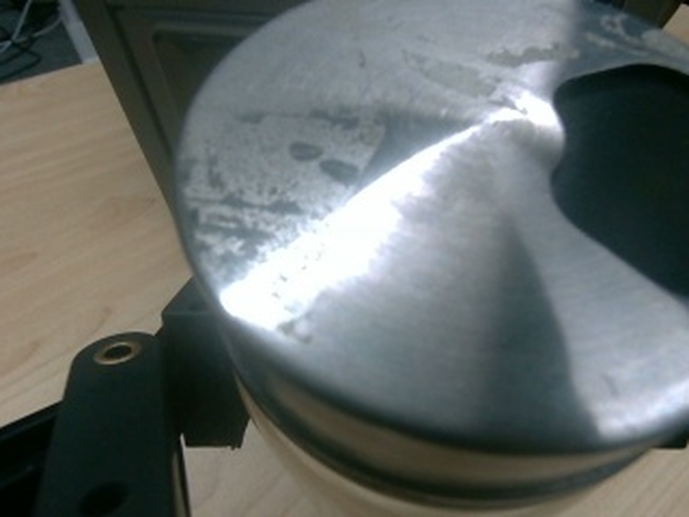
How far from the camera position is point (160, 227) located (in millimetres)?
246

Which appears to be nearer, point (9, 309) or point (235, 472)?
point (235, 472)

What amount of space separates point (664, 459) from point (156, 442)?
0.186m

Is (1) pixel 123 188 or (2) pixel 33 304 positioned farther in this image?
(1) pixel 123 188

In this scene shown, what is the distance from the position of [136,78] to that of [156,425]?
0.527 ft

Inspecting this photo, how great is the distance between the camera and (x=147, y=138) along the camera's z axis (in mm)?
213

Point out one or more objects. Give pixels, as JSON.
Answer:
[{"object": "shiny metal lid", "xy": [461, 238]}]

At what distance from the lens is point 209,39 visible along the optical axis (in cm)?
16.6

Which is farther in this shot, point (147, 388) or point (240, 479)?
point (240, 479)

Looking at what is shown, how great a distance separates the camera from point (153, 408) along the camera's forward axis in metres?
0.074

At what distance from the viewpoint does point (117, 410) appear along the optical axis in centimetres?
7.4

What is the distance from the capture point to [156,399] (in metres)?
0.076

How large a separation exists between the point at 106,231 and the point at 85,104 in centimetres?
12.7

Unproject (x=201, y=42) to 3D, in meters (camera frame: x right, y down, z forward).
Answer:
(-0.050, -0.076, 0.168)

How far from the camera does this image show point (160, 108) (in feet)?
0.651

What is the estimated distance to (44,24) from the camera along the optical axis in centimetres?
176.6

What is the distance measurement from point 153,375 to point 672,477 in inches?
7.30

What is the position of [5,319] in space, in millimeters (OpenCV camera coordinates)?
(-146, 26, 212)
